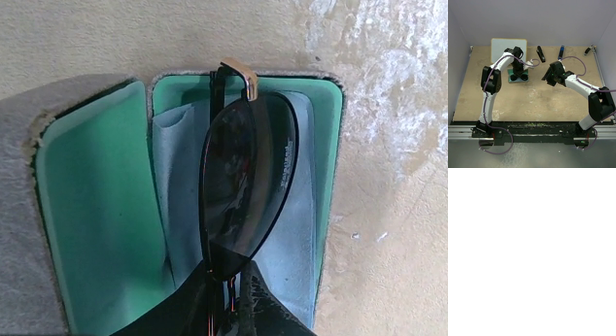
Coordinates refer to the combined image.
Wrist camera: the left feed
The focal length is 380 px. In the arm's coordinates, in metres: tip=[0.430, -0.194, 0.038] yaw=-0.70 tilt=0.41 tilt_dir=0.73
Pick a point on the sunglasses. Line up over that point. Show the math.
Sunglasses: at (247, 180)
Going straight down, the gripper lands at: (228, 270)
Gap right in the picture ≈ 0.007 m
Gap up in the picture ≈ 0.041 m
Picture right, in the arm's axes = (cos(yaw), sin(yaw)) = (cos(-0.70), sin(-0.70)) = (0.765, -0.644)
Picture up, in the arm's axes = (-sin(yaw), cos(yaw)) = (0.644, 0.765)
Move = gap right × picture right + gap up × picture up = 0.007 × (0.765, -0.644) + 0.041 × (0.644, 0.765) = (0.032, 0.027) m
Target = tip + move = (0.430, -0.194) + (0.032, 0.027) = (0.462, -0.167) m
Length of the move = √(0.032² + 0.027²) = 0.042 m
Already lined up (within 0.02 m)? 0.042 ≥ 0.02, so no
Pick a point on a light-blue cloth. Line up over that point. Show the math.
Light-blue cloth: at (288, 252)
Going straight down, the gripper lands at: (228, 270)
Gap right in the picture ≈ 0.026 m
Gap up in the picture ≈ 0.001 m
Picture right, in the arm's axes = (cos(yaw), sin(yaw)) = (cos(-0.70), sin(-0.70)) = (0.765, -0.644)
Picture up, in the arm's axes = (-sin(yaw), cos(yaw)) = (0.644, 0.765)
Move = gap right × picture right + gap up × picture up = 0.026 × (0.765, -0.644) + 0.001 × (0.644, 0.765) = (0.021, -0.016) m
Target = tip + move = (0.430, -0.194) + (0.021, -0.016) = (0.451, -0.210) m
Length of the move = √(0.021² + (-0.016)²) = 0.026 m
Already lined up (within 0.02 m)? 0.026 ≥ 0.02, so no
